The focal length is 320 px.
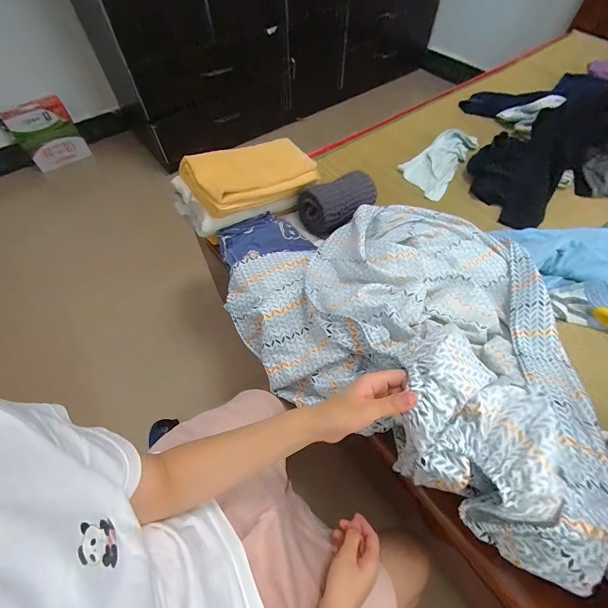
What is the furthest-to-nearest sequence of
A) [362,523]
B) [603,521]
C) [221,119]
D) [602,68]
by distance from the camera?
[221,119] → [602,68] → [362,523] → [603,521]

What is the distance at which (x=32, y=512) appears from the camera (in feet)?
0.686

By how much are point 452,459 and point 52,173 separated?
1963mm

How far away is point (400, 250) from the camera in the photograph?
61.8 cm

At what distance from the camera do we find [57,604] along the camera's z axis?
0.667 ft

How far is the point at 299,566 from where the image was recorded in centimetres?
43.3

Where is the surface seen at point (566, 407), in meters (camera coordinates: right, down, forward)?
(0.365, 0.144, 0.449)

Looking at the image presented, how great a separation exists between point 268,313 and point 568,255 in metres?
0.673

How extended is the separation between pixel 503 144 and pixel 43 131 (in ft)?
6.108

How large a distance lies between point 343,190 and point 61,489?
0.738m

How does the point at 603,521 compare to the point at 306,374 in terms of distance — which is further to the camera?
the point at 306,374

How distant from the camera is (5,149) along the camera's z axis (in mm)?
1432

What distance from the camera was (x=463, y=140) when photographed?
1.037 metres

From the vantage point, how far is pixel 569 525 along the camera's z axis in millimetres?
336

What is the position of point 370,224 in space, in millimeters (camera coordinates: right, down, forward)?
(151, -181, 733)

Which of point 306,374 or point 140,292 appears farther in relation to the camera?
point 140,292

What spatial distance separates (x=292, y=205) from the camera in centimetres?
83.4

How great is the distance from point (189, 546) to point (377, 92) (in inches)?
94.10

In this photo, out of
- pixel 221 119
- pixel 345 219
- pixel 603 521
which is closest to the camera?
pixel 603 521

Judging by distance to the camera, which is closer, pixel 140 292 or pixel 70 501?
pixel 70 501

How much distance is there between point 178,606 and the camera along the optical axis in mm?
318

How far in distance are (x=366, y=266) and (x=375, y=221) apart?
179mm

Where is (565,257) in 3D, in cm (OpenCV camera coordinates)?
(57.8, -10.3, 71.4)
